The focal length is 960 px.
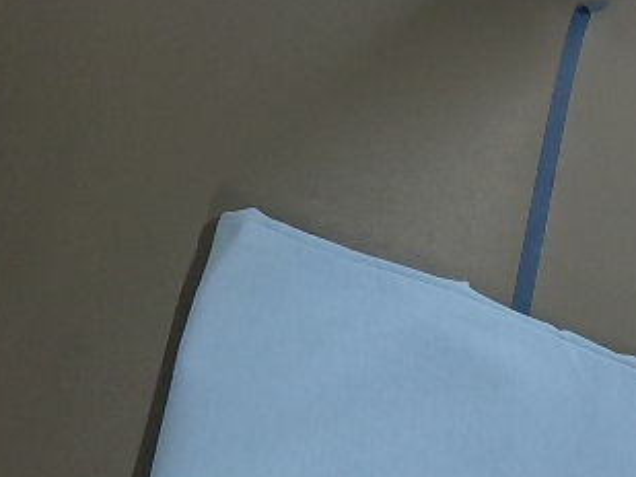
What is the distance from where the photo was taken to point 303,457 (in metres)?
0.36

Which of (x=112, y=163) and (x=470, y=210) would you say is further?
(x=470, y=210)

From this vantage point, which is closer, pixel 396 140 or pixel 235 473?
pixel 235 473

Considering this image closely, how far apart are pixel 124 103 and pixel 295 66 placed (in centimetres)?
7.6

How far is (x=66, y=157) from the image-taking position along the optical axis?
13.96 inches

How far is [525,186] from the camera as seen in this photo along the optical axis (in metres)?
0.44

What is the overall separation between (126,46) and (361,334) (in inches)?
5.72

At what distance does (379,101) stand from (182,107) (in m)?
0.09

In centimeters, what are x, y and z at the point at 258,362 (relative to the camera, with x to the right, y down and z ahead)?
(-2.2, 4.7, 36.0)

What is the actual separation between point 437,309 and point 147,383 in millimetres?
126

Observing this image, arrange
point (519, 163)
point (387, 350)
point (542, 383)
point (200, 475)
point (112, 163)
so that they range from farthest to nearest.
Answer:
point (519, 163) > point (542, 383) > point (387, 350) > point (112, 163) > point (200, 475)

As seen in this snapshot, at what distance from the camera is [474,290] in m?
0.41

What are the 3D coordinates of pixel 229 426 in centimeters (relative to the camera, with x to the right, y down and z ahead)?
(-3.2, 6.8, 34.8)

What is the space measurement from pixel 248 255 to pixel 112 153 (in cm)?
6.4

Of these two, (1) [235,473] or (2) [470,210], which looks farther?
(2) [470,210]

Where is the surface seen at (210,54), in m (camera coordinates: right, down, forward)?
(-0.043, -0.075, 0.391)

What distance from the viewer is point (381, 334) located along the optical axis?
0.39 metres

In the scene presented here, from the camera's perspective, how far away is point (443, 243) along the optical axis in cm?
41.1

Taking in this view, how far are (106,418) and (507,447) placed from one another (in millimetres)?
165

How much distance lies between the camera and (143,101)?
373 mm

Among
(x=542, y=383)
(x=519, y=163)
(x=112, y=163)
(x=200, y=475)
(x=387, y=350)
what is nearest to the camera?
(x=200, y=475)

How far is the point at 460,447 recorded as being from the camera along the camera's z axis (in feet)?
1.26

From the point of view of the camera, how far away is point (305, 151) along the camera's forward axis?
1.300ft
